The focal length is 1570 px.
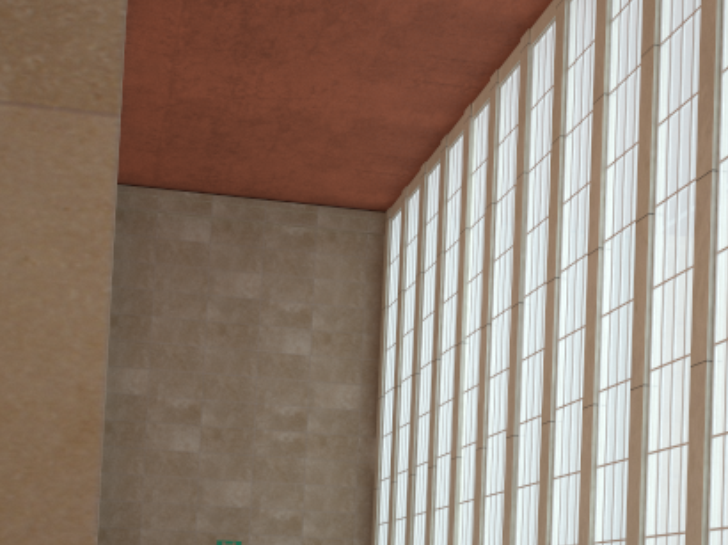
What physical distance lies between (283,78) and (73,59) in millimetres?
42376

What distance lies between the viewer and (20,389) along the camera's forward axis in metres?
5.97

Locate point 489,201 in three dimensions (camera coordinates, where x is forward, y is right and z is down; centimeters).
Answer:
(4575, 361, -202)

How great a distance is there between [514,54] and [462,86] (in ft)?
11.4

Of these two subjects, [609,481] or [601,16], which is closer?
[609,481]

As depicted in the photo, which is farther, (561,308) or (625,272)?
(561,308)

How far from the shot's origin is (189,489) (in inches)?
2337

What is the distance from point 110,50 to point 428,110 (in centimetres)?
4431

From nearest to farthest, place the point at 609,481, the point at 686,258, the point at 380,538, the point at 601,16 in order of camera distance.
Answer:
the point at 686,258
the point at 609,481
the point at 601,16
the point at 380,538

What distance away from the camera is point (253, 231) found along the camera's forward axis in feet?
203

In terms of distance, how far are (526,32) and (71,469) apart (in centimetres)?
3834

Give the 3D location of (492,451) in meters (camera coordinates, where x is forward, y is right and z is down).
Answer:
(43.23, 3.54, 4.92)

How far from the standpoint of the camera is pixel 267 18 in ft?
143

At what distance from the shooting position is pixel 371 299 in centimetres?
6208

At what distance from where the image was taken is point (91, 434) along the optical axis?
19.6 feet

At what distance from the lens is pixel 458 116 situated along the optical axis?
1993 inches

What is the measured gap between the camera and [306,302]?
61.6m

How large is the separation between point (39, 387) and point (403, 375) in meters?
51.3

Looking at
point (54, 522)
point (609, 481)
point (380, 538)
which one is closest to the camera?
point (54, 522)

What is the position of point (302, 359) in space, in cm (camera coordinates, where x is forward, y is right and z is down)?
(6111, -234, 336)

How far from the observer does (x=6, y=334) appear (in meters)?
6.00

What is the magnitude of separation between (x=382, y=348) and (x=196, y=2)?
2115 cm
